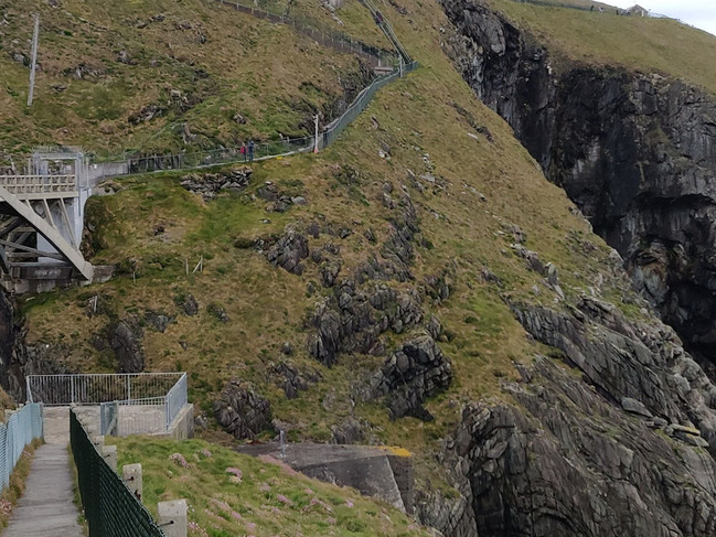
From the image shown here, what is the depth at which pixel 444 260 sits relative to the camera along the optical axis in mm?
63489

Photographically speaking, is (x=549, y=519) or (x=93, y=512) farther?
(x=549, y=519)

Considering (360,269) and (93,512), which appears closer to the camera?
(93,512)

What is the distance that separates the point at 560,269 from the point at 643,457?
72.3ft

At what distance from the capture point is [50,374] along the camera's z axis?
4993 centimetres

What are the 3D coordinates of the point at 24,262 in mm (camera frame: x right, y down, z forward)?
(-20754, -392, 56360)

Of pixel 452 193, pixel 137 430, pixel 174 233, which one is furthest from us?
pixel 452 193

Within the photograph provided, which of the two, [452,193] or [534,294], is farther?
[452,193]

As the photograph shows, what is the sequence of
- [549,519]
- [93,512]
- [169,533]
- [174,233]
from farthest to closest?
[174,233], [549,519], [93,512], [169,533]

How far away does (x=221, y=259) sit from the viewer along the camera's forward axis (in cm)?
5584

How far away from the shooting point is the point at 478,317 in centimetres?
5882

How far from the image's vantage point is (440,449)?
4839 centimetres

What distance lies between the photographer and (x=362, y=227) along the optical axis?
200 feet

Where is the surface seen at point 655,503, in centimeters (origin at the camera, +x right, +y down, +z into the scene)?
(1789, 1413, 5102)

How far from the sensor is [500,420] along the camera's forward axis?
1986 inches

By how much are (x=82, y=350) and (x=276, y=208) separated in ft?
54.1

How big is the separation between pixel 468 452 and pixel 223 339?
1551cm

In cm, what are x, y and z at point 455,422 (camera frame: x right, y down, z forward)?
(564, 891, 4992)

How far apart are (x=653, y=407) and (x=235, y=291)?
2962cm

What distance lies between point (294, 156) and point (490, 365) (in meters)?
24.4

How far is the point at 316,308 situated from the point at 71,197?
1758 centimetres

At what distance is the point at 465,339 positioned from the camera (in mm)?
56406

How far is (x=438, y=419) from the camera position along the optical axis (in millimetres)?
50158
